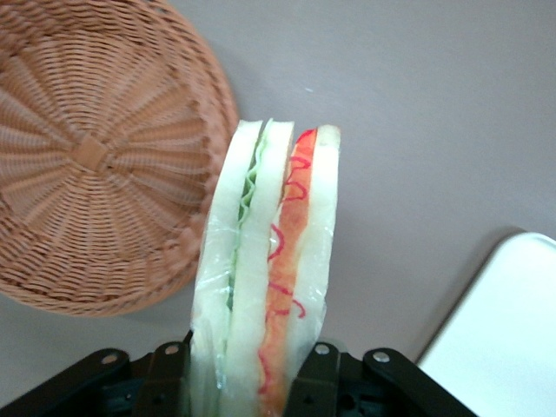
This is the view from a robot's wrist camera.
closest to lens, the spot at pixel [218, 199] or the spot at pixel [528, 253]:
the spot at pixel [218, 199]
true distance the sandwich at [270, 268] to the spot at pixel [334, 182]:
46 mm
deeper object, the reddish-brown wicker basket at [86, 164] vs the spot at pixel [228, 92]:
the reddish-brown wicker basket at [86, 164]
